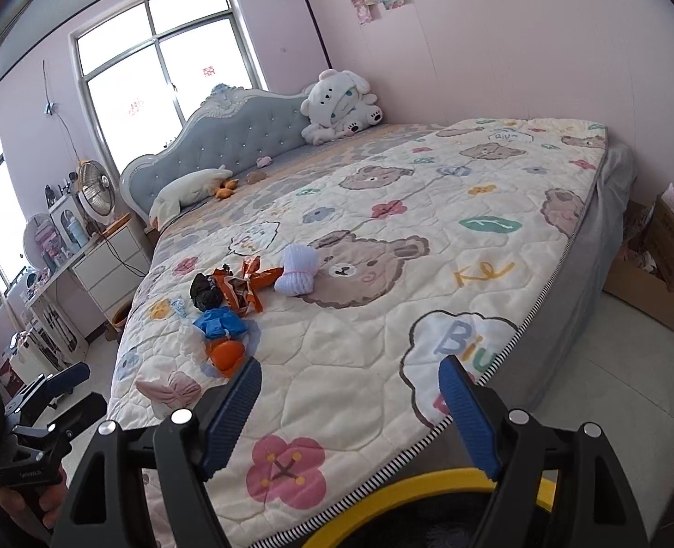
Query: how much further is the spot at (x=378, y=63) than the yellow-rimmed black bin at (x=396, y=492) from the cam
[cm] Reply in plain English.
Result: The distance from the camera to the spot at (x=378, y=63) exceeds that to the yellow-rimmed black bin at (x=396, y=492) by 154.1 centimeters.
Query: depth check: the spot at (x=294, y=274) beyond the spot at (x=469, y=85)? Reply YES or NO.
Result: NO
Query: Report the point-to-point distance between the spot at (x=469, y=85) and the yellow-rimmed black bin at (x=396, y=492). [cm] Reply in plain English.
Result: The segment joining the spot at (x=469, y=85) and the yellow-rimmed black bin at (x=396, y=492) has a length of 183.2 centimeters.
Query: What is the depth value of the spot at (x=302, y=111)? [cm] Reply in plain English.
Result: Looking through the camera, the spot at (x=302, y=111) is about 204.1 centimeters away.
Query: distance from camera to the spot at (x=228, y=510)? [cm] Reply in plain English.
Result: The spot at (x=228, y=510) has a depth from the camera of 17.6 centimeters.
Query: How much distance separates the camera from the spot at (x=533, y=367)? [cm] Reply in plain English.
Result: In camera coordinates, the spot at (x=533, y=367) has a depth of 29.7 centimeters.
Query: Please tell me the depth of the spot at (x=472, y=503) as seen from the camera. [cm] Reply in plain English.
Result: The spot at (x=472, y=503) appears at a camera distance of 17.3 centimeters.
